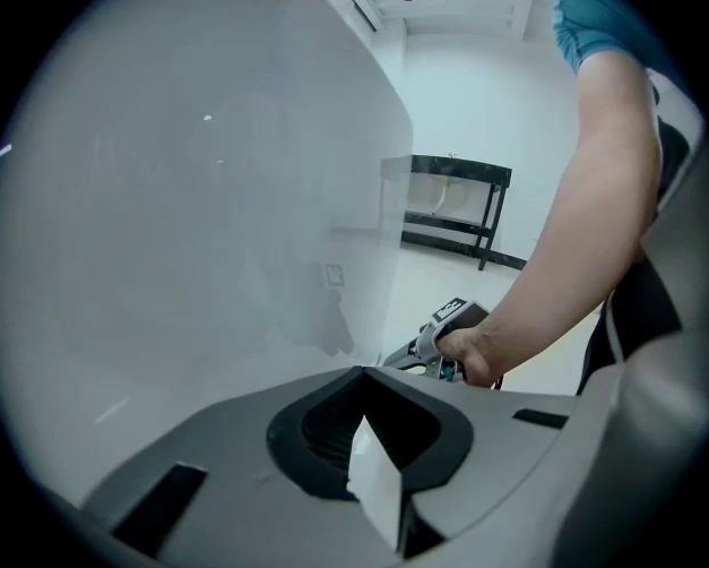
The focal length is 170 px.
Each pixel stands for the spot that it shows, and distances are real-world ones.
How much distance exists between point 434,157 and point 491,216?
3.022 feet

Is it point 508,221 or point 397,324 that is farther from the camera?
point 508,221

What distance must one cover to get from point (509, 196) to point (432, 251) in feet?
3.427

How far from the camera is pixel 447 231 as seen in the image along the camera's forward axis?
1.747m

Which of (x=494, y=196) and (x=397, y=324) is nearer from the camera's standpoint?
(x=397, y=324)

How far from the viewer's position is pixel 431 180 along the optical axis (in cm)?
159.8

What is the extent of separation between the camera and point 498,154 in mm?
1152

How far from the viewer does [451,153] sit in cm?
138.8

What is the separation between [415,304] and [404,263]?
0.606 metres

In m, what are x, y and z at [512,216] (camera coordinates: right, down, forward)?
(1.659, -0.704, 1.321)

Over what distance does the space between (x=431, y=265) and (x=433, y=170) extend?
0.799 meters

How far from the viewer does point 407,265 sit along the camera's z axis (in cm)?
127.8

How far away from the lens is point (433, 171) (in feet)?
3.841

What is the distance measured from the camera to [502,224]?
140.8cm

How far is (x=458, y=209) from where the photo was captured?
5.214ft

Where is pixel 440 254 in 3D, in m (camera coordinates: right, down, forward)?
(0.898, -0.313, 1.651)
